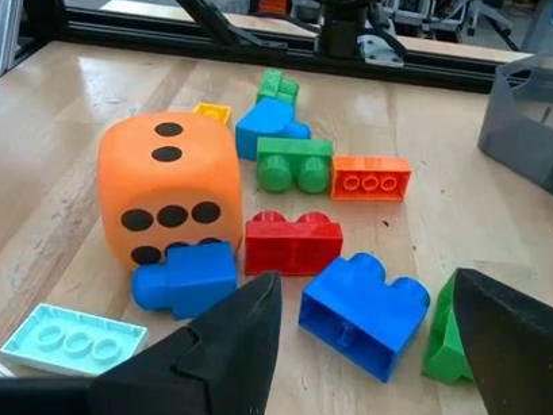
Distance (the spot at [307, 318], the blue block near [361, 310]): 3.8 cm
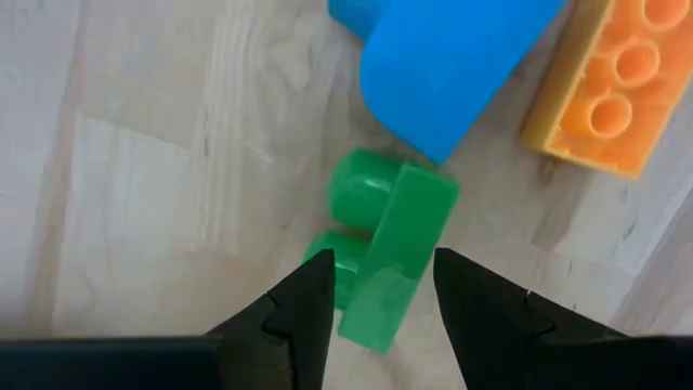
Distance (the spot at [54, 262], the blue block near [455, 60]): 18.3 cm
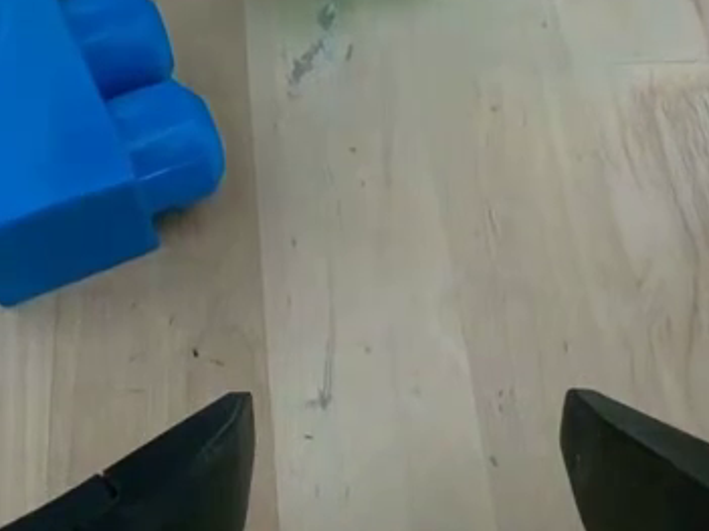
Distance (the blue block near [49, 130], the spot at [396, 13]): 11.0 cm
